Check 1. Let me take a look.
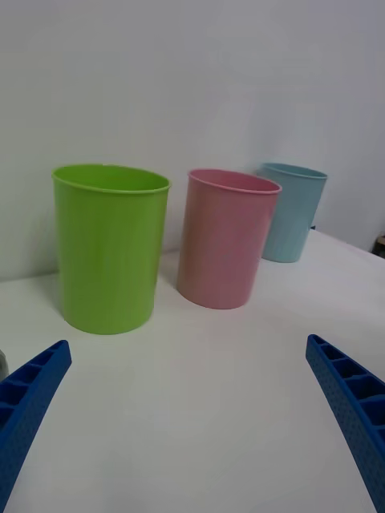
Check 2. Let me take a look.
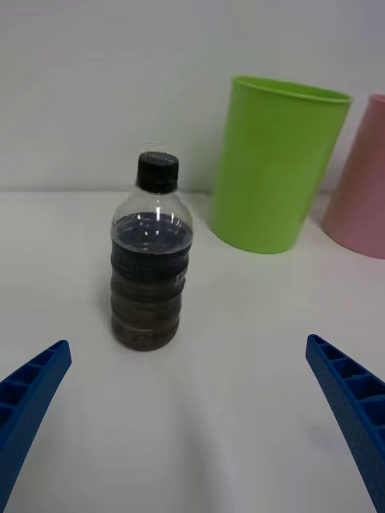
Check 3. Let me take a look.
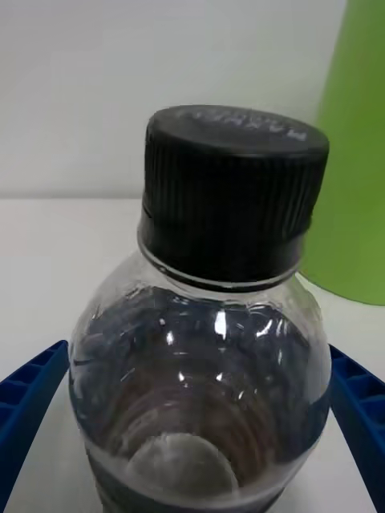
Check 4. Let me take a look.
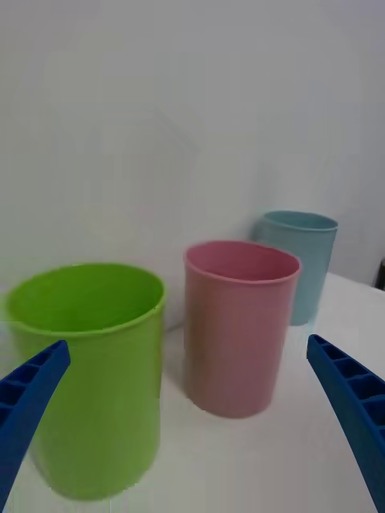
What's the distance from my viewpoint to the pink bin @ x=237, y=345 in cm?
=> around 40.9 cm
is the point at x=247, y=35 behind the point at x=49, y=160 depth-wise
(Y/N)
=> Y
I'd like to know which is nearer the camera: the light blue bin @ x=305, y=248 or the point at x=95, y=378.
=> the point at x=95, y=378
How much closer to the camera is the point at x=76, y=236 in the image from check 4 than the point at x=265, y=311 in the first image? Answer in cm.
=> 12.1 cm
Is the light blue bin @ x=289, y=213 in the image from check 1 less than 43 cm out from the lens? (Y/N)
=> N
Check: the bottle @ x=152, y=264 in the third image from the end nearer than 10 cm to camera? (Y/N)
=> N
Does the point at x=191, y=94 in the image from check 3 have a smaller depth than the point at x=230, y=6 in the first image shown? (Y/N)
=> Y
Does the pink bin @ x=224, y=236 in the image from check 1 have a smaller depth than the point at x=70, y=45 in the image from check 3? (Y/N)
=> N
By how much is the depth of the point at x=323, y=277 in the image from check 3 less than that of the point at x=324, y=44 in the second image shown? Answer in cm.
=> 23.8 cm
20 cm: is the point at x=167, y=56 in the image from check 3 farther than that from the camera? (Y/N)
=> Y
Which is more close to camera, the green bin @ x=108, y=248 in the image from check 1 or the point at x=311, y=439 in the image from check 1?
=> the point at x=311, y=439 in the image from check 1
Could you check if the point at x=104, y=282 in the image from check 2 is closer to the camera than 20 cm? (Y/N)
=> N
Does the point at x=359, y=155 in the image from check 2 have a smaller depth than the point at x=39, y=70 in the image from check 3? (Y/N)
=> N
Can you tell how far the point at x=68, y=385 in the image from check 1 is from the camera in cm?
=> around 37.5 cm
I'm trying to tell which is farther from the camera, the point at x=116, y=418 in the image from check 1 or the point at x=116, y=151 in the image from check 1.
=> the point at x=116, y=151 in the image from check 1
